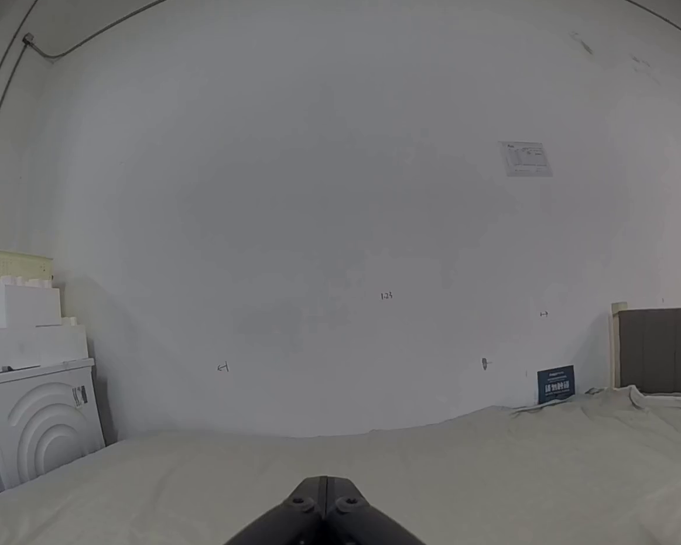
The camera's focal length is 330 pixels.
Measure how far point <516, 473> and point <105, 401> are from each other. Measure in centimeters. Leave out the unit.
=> 162.1
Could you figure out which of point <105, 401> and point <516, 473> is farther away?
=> point <105, 401>
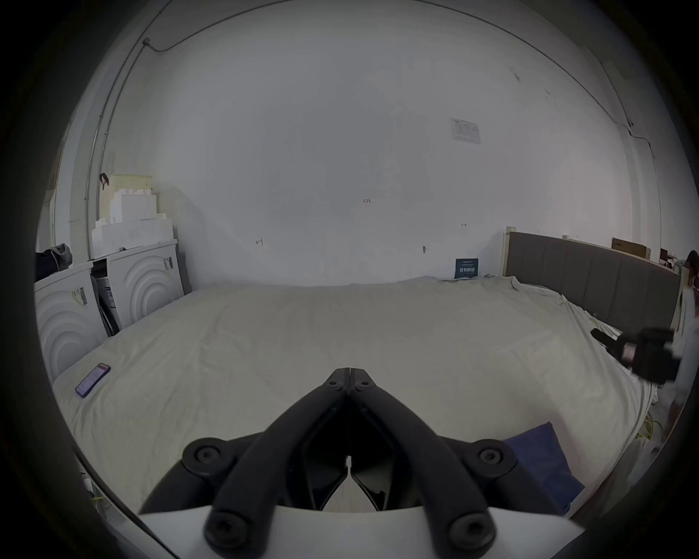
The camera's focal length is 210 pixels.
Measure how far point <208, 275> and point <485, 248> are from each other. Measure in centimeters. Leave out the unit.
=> 187.2
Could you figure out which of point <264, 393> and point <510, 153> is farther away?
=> point <510, 153>
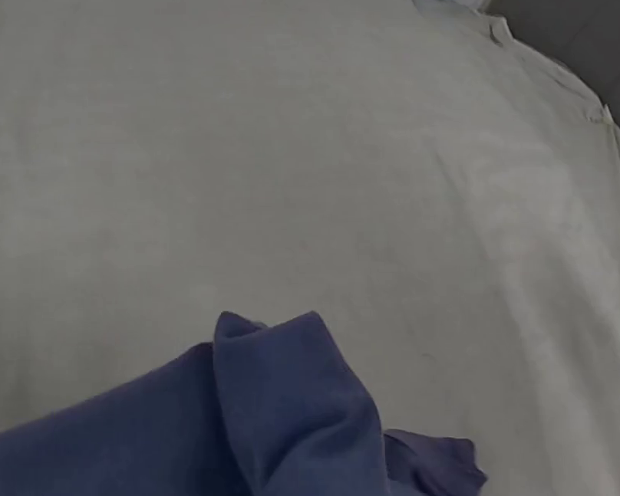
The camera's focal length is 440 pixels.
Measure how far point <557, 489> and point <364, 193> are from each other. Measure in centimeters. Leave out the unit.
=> 25.9
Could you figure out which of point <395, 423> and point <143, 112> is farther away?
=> point <143, 112>
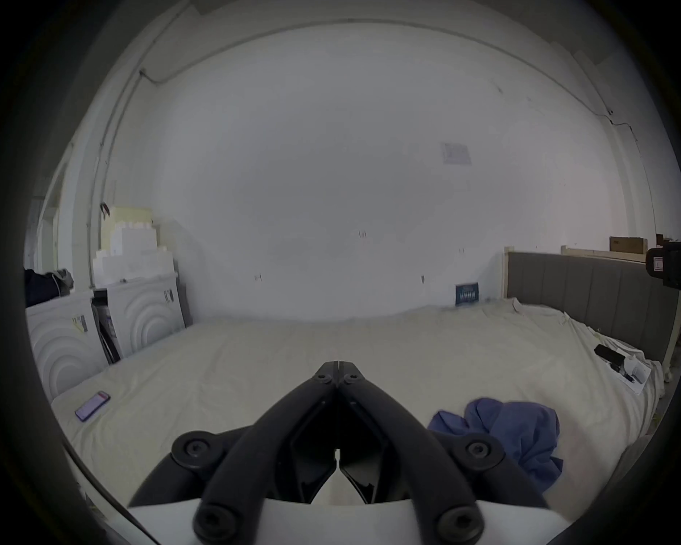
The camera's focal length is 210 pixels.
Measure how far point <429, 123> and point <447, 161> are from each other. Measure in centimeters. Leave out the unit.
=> 28.8
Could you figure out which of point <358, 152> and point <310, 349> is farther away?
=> point <358, 152>
